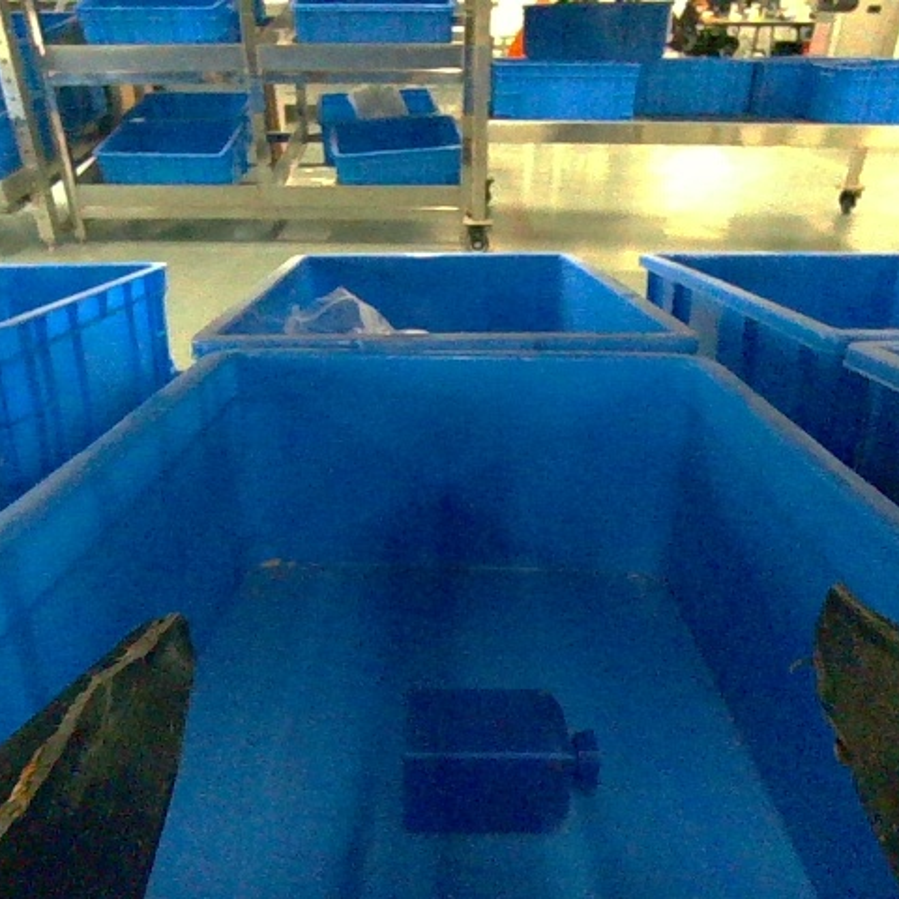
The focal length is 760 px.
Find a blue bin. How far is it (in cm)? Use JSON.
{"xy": [499, 317], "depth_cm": 93.5}
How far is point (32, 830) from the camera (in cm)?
6.6
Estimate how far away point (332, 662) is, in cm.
44.4
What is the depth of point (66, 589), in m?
0.29
